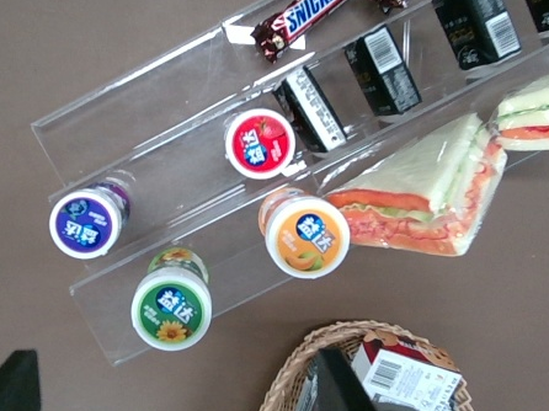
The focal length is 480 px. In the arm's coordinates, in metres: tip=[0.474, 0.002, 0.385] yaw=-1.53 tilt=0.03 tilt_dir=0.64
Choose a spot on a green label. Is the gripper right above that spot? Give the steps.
Green label: at (172, 313)
Spot straight below the gripper: (206, 221)
Gap right in the image ~ -0.022 m
Gap up in the image ~ -0.047 m
Image right, in the arm's axes = (cos(yaw), sin(yaw)) = (cos(-1.53), sin(-1.53)) = (0.041, -0.999)
Image up, in the arm's axes = (-sin(yaw), cos(yaw)) = (0.999, 0.041)
Move = gap right * image right + gap up * image up = -0.022 * (0.041, -0.999) + (-0.047) * (0.999, 0.041) = (-0.048, 0.020) m
Goal = tip + move = (0.474, 0.002) + (-0.048, 0.020) = (0.426, 0.022) m
Distance to move = sqrt((-0.048)**2 + 0.020**2) = 0.052 m
Lined up (within 0.02 m)? 0.052 >= 0.02, so no
